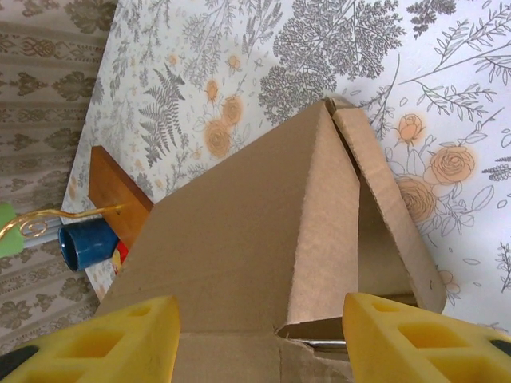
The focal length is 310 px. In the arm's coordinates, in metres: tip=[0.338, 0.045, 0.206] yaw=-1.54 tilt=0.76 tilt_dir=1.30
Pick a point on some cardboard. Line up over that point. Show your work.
Cardboard: at (297, 223)
Where the gripper would land: (430, 191)
Gap right in the image ~ -0.029 m
Gap up in the image ~ 0.005 m, ignoring height (the point only appears below the landing spot because of the viewpoint)
Image right, in the arm's axes = (cos(yaw), sin(yaw)) = (cos(-1.54), sin(-1.54)) = (0.031, -1.000)
Image up, in the arm's axes = (-sin(yaw), cos(yaw)) = (1.000, 0.031)
Move = gap right * image right + gap up * image up = -0.029 * (0.031, -1.000) + 0.005 * (1.000, 0.031) = (0.004, 0.029) m
Goal = tip + move = (0.338, 0.045) + (0.004, 0.029) = (0.342, 0.074) m
Distance to move = sqrt(0.004**2 + 0.029**2) = 0.029 m
Already lined up (within 0.02 m)? 0.029 >= 0.02, so no
